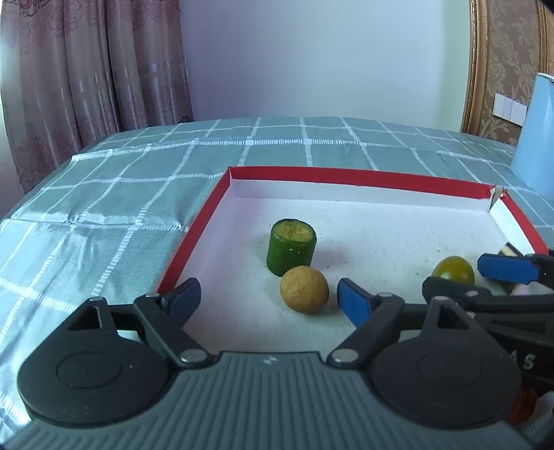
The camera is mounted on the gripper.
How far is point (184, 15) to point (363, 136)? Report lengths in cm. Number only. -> 106
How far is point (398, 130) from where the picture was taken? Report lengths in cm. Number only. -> 46
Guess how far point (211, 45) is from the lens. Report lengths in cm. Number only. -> 93
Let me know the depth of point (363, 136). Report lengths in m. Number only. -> 0.42
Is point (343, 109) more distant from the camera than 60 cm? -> yes
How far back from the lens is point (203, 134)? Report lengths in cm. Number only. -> 45
